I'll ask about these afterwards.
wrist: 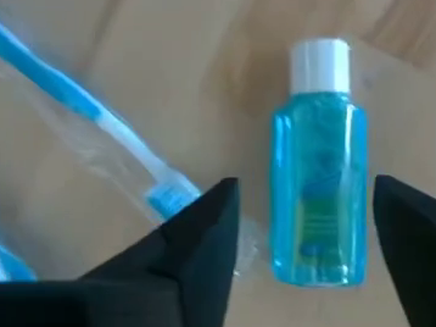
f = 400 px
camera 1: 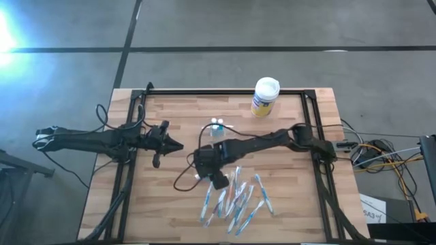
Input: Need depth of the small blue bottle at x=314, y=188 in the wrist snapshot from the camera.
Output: Its depth is about 130 mm.
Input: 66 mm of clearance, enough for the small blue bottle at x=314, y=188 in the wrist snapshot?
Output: yes
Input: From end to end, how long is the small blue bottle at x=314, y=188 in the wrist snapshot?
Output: Approximately 83 mm.
